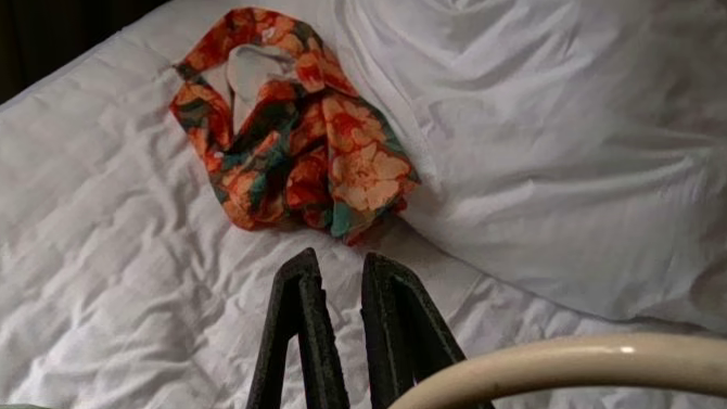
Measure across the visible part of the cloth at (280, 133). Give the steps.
Real size ≈ 22.4 cm
Edge pixels: (210, 181), (352, 86)
Size in pixels = √((352 − 210)² + (181 − 86)²) = 171 px
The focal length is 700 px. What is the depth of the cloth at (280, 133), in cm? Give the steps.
Distance = focal length × real size ÷ size in pixels = 700 × 22.4 ÷ 171 = 91.7 cm
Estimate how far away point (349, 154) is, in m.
0.85
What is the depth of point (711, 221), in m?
0.78
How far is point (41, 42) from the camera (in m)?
1.73
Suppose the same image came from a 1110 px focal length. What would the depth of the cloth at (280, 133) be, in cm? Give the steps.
Distance = focal length × real size ÷ size in pixels = 1110 × 22.4 ÷ 171 = 145.4 cm
